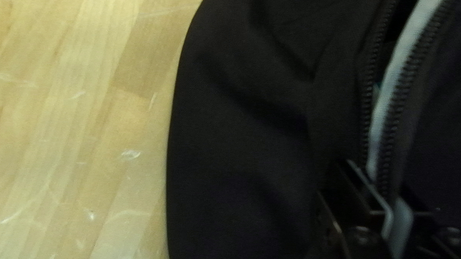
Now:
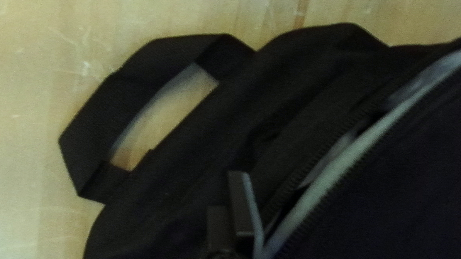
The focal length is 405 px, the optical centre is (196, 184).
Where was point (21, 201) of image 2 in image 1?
[155, 170]
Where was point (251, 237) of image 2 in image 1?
on the gripper
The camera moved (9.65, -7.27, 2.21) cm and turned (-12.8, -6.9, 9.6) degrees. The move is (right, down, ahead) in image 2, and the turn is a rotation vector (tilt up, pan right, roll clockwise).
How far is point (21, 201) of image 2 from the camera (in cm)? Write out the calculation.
Same point in image 1: (155, 170)
Lens distortion: small
With the camera's turn undone = (155, 170) rotated by (12.8, 6.9, -9.6) degrees = (194, 81)
Disparity in x = 194 - 21 = 173 px
Pixels from centre = 194 - 196 = -2 px
Depth = (focal length * move right - pixels from centre * move ahead) / disparity = (405 * 9.65 - (-2) * 2.21) / 173 = (3908.25 - (-4.42)) / 173 = 3912.67 / 173 = 22.6 cm
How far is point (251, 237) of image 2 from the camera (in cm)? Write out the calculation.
Same point in image 1: it moves with the camera, so can't triangulate
Estimated depth ~ 12.2 cm
